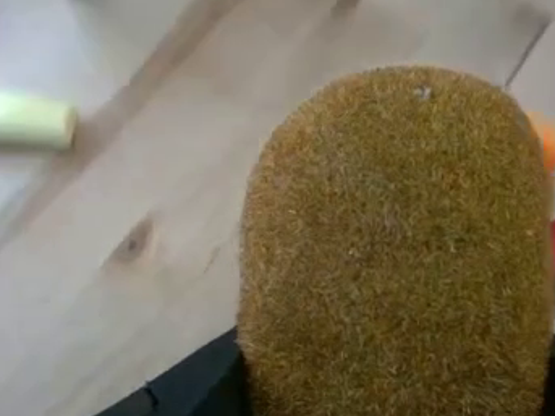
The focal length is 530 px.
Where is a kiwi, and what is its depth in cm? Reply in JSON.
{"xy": [395, 250], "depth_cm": 7.6}
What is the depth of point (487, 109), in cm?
7.9
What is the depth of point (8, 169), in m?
0.194
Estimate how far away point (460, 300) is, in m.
0.076
